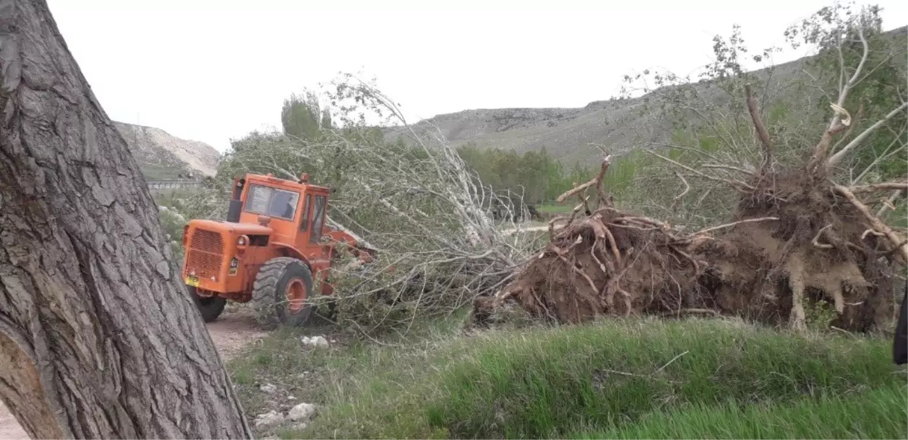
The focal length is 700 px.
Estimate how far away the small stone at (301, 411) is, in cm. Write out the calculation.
Endpoints: (287, 417), (315, 406)
Real size ≈ 25.7 cm
Size in the image = √((315 − 287)² + (417 − 406)²) = 30 px
Depth = focal length × real size / size in the image = 700 × 25.7 / 30 = 599.7 cm
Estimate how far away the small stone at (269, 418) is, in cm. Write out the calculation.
Endpoints: (254, 420), (284, 416)
Real size ≈ 25.7 cm
Size in the image = √((284 − 254)² + (420 − 416)²) = 30 px
Depth = focal length × real size / size in the image = 700 × 25.7 / 30 = 599.7 cm
